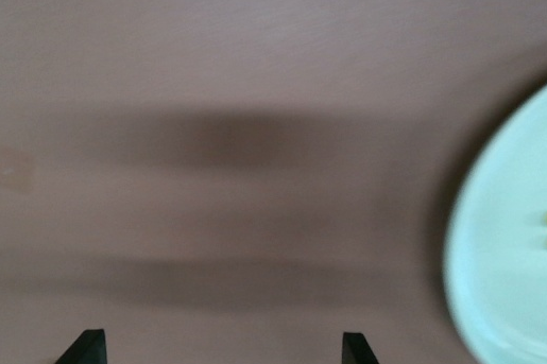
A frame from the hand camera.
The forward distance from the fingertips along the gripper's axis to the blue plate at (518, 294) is 6 cm.
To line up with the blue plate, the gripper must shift right.
